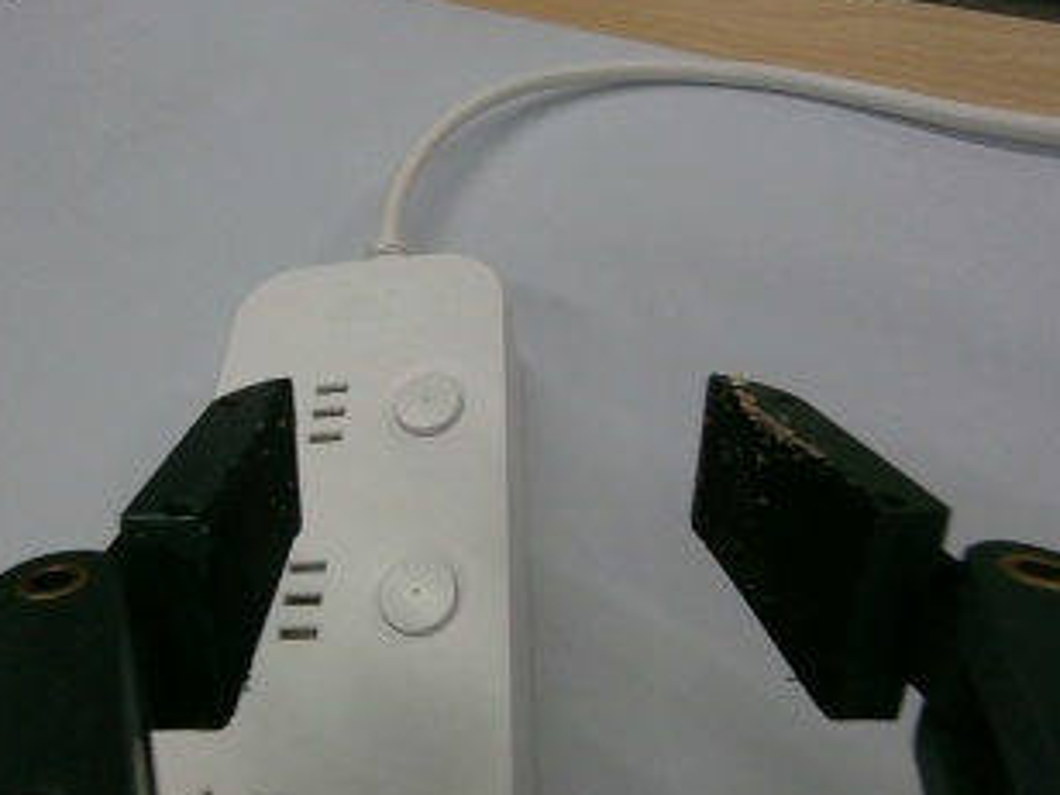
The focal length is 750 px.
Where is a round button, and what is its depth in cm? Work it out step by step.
Location: (414, 597)
Edge pixels: (380, 597), (456, 597)
Span in the image = 456 - 380 = 76 px
Physical span ≈ 1.4 cm
Distance from the camera = focal length × physical span / span in the image = 750 × 1.4 / 76 = 13.8 cm
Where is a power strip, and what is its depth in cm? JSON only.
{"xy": [380, 727], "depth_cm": 12.2}
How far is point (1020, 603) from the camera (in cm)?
6.2
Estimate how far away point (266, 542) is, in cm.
8.5
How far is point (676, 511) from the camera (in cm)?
16.9
